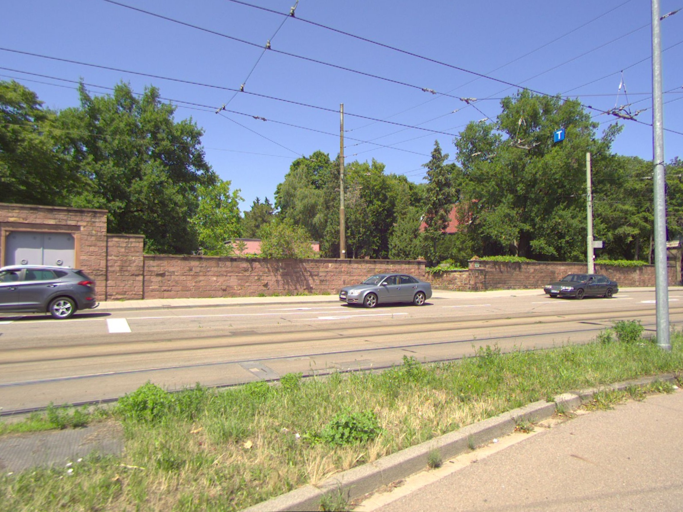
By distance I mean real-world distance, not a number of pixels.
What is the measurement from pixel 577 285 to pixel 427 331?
1835 cm

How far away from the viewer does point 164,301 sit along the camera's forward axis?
17.1m

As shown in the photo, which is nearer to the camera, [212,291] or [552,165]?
[212,291]

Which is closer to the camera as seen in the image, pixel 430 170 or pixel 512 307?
pixel 512 307

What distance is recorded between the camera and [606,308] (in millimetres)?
16963

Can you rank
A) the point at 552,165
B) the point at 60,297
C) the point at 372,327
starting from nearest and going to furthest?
the point at 372,327, the point at 60,297, the point at 552,165

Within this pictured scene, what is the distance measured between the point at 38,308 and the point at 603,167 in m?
50.5

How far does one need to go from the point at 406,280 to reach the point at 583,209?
3263 centimetres

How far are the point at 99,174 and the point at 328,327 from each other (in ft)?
87.4

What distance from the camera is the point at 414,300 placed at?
2037 cm

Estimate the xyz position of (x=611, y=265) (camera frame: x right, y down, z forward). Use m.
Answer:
(22.85, 0.80, 37.06)

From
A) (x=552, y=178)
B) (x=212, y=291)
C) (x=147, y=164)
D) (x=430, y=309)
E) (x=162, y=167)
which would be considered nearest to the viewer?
(x=430, y=309)

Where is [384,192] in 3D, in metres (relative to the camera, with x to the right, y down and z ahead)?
(5.88, -8.39, 58.59)

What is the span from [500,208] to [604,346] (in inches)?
1423

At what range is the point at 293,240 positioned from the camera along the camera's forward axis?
2394 centimetres

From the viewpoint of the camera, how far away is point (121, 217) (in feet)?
105

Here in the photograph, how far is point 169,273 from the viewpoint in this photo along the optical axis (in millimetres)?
19229

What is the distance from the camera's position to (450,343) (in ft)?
28.9

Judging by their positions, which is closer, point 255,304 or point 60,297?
point 60,297

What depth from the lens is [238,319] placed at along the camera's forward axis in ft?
42.4

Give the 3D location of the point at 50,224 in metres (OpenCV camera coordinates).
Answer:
(-12.15, -1.26, 16.86)

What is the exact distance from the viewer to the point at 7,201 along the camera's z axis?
19.5m

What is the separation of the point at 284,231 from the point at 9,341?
46.6ft
